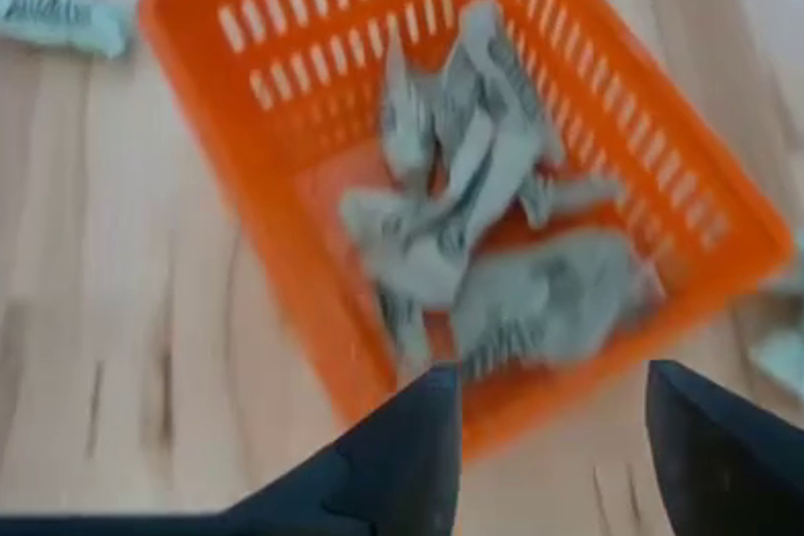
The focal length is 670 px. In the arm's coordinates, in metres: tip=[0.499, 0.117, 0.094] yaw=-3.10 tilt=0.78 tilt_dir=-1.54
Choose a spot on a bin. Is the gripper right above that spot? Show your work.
Bin: at (710, 246)
Where the gripper would land: (534, 476)
Offset right in the image ≈ 0.047 m
Offset up in the image ≈ 0.055 m
Image right, in the arm's axes = (cos(yaw), sin(yaw)) = (cos(-3.10), sin(-3.10)) = (-0.999, -0.042)
Image up, in the arm's axes = (-sin(yaw), cos(yaw)) = (0.042, -0.999)
Move = offset right × image right + offset up × image up = 0.047 × (-0.999, -0.042) + 0.055 × (0.042, -0.999) = (-0.045, -0.057) m
New position = tip + move = (0.499, 0.117) + (-0.045, -0.057) = (0.454, 0.060) m
Distance to move = √((-0.045)² + (-0.057)²) = 0.073 m
Lined up (within 0.02 m)? 0.073 ≥ 0.02, so no
